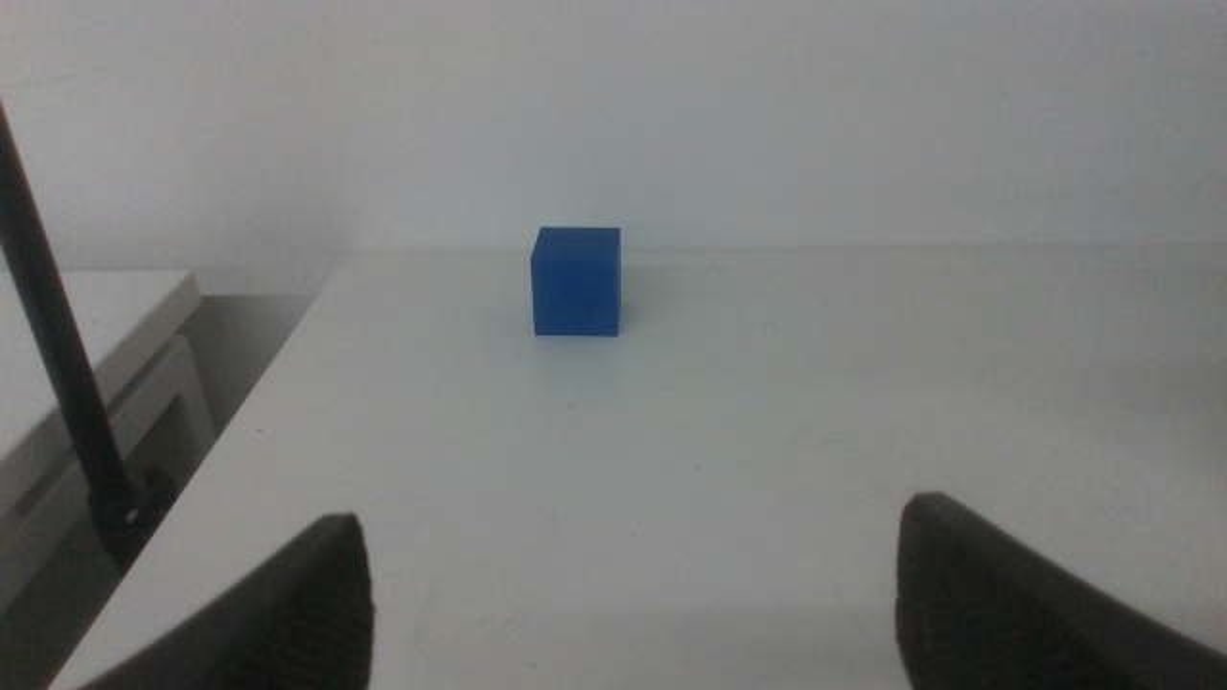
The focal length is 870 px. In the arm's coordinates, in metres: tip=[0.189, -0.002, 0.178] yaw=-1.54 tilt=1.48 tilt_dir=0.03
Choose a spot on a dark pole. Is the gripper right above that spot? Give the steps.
Dark pole: at (56, 345)
Going straight down, the gripper lands: below the image
Error right in the image ≈ -0.267 m
Error up in the image ≈ 0.281 m
Image right, in the arm's axes = (cos(yaw), sin(yaw)) = (cos(-1.54), sin(-1.54)) = (0.031, -1.000)
Image up, in the arm's axes = (-sin(yaw), cos(yaw)) = (1.000, 0.031)
Move = error right × image right + error up × image up = -0.267 × (0.031, -1.000) + 0.281 × (1.000, 0.031) = (0.273, 0.276) m
Target = tip + move = (0.189, -0.002) + (0.273, 0.276) = (0.462, 0.274) m
Distance to move = √(0.273² + 0.276²) = 0.388 m
Lined up (within 0.02 m)? 0.388 ≥ 0.02, so no
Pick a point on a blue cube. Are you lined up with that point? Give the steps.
Blue cube: at (578, 282)
Going straight down, the gripper lands: below the image
Error right in the image ≈ -0.024 m
Error up in the image ≈ 0.382 m
Image right, in the arm's axes = (cos(yaw), sin(yaw)) = (cos(-1.54), sin(-1.54)) = (0.031, -1.000)
Image up, in the arm's axes = (-sin(yaw), cos(yaw)) = (1.000, 0.031)
Move = error right × image right + error up × image up = -0.024 × (0.031, -1.000) + 0.382 × (1.000, 0.031) = (0.381, 0.036) m
Target = tip + move = (0.189, -0.002) + (0.381, 0.036) = (0.570, 0.034) m
Distance to move = √(0.381² + 0.036²) = 0.383 m
Lined up (within 0.02 m)? 0.383 ≥ 0.02, so no
